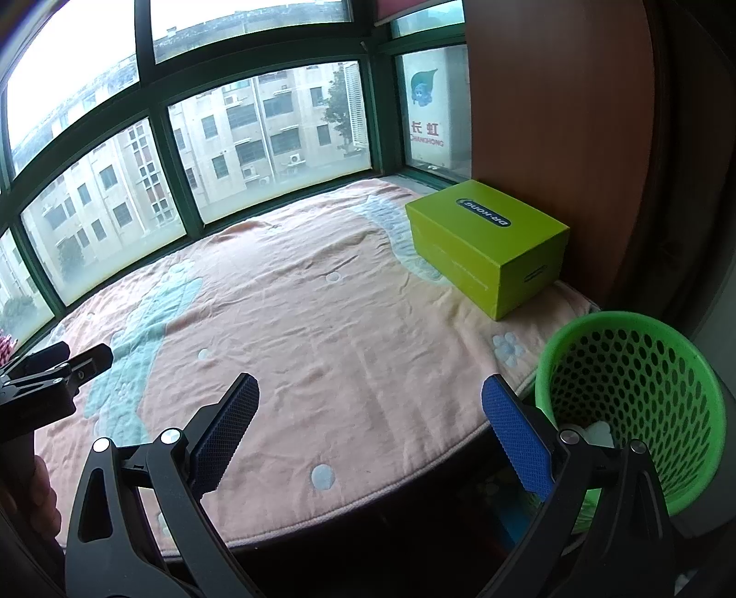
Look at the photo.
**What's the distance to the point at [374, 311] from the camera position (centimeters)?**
about 37 cm

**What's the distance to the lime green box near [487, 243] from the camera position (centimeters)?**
about 30 cm

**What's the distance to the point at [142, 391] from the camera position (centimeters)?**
about 30 cm

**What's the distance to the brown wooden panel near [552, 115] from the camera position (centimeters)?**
about 25 cm

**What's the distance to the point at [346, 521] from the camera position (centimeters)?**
about 19 cm

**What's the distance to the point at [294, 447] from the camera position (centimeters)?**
about 24 cm

